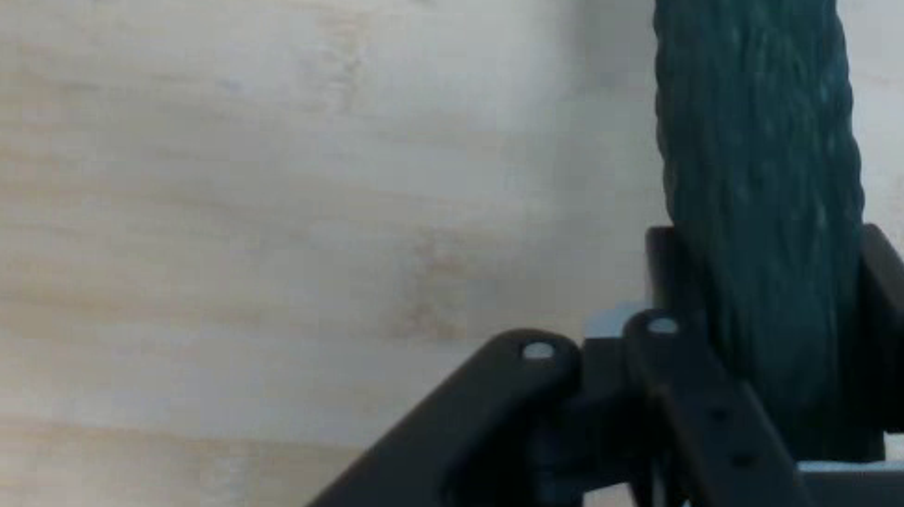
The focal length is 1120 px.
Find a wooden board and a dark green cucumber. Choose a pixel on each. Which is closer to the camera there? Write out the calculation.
Wooden board: pixel (308, 86), depth ~ 25.4 cm
Dark green cucumber: pixel (741, 52), depth ~ 17.1 cm
Comparison: 17.1 < 25.4
Closer: dark green cucumber
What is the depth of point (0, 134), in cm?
24.6
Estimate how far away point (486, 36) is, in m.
0.260
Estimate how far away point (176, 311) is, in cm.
24.0
